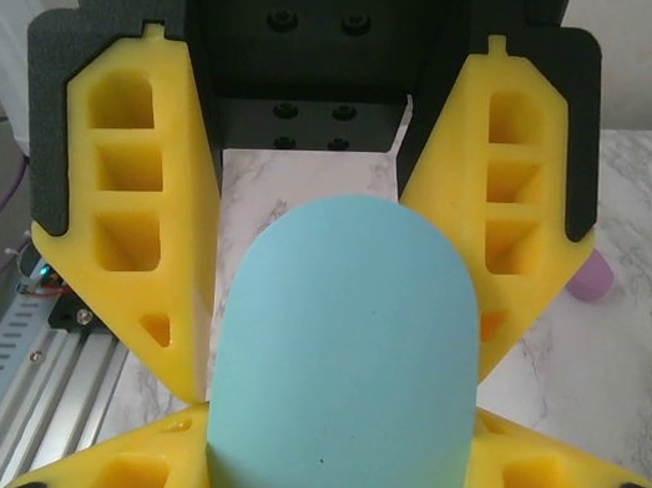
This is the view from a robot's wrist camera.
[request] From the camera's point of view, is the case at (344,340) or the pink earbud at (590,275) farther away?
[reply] The pink earbud
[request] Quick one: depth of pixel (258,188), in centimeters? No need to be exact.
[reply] ~59 cm
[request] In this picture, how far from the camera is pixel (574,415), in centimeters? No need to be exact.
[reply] ~39 cm
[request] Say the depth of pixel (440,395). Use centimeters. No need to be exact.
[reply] ~7 cm
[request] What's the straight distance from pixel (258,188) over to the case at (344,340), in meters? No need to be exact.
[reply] ~0.53 m
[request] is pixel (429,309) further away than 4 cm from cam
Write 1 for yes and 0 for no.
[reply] 1
